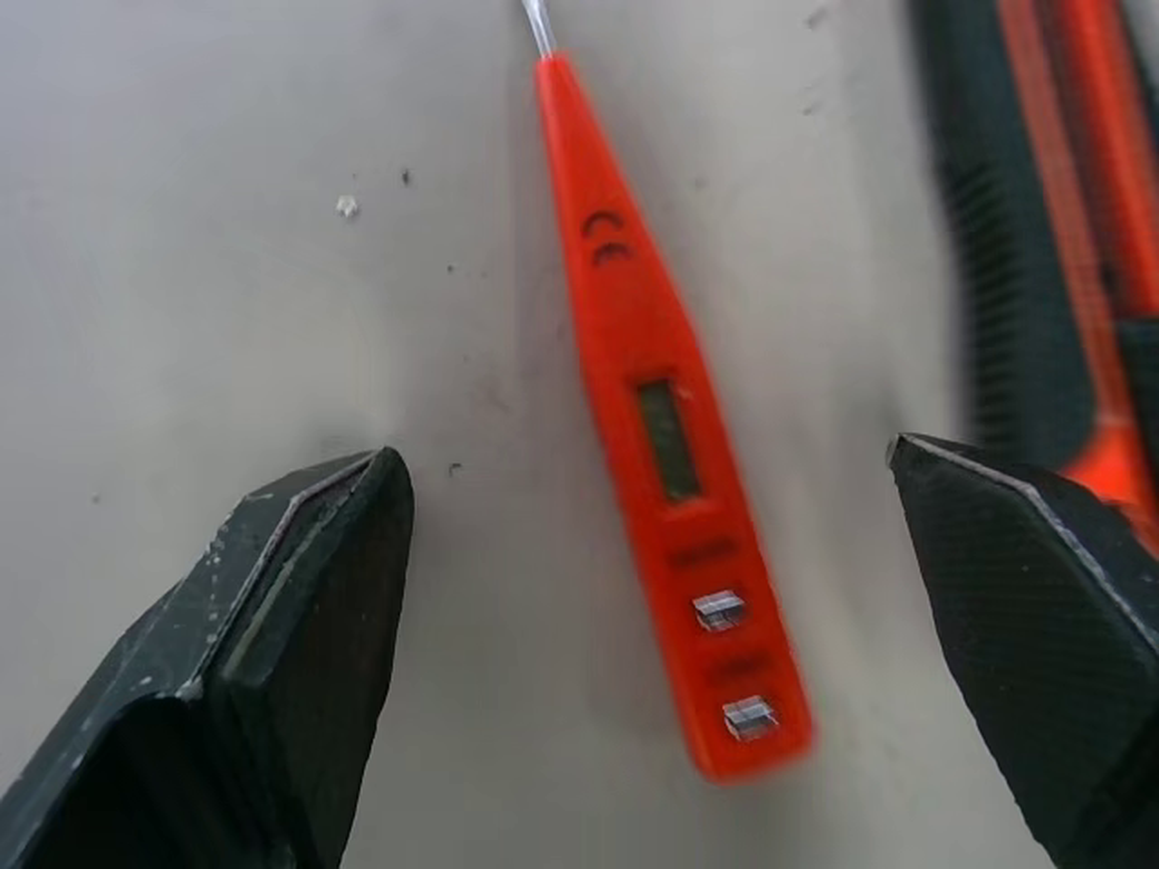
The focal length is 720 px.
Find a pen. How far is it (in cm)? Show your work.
Position in the image: (660, 435)
Edges: (591, 401), (705, 367)
Apparent span = √((705 - 591)² + (401 - 367)²) = 119 px
Real span ≈ 1.6 cm
Distance from the camera = focal length · real span / apparent span = 720 · 1.6 / 119 = 9.7 cm
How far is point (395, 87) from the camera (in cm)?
10.2
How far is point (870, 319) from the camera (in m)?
0.108
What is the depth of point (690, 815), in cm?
9.8
